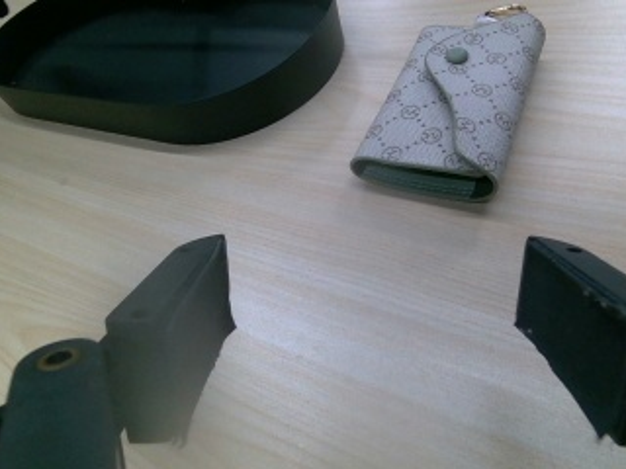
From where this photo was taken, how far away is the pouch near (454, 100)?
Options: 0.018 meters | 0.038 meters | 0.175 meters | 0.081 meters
0.175 meters
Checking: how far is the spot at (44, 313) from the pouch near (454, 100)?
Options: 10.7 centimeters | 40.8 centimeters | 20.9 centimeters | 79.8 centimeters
20.9 centimeters
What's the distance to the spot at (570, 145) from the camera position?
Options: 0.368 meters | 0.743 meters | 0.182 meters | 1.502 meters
0.182 meters
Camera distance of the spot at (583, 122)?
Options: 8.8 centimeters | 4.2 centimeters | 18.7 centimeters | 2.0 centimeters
18.7 centimeters
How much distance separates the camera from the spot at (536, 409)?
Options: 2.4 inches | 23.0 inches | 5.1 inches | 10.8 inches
5.1 inches
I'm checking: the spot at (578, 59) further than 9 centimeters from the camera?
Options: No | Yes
Yes
